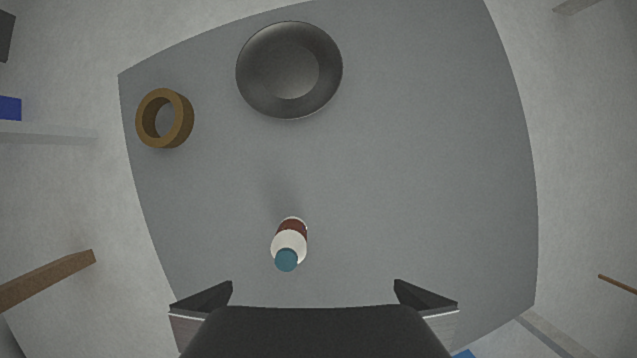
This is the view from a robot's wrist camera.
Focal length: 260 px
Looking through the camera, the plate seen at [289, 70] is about 44 cm away.
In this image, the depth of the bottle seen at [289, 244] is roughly 34 cm.
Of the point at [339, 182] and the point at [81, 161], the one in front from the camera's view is the point at [339, 182].
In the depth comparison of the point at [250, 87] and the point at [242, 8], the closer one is the point at [250, 87].
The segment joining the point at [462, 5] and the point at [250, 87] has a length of 52 cm.
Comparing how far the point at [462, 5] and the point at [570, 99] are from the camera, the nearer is the point at [462, 5].
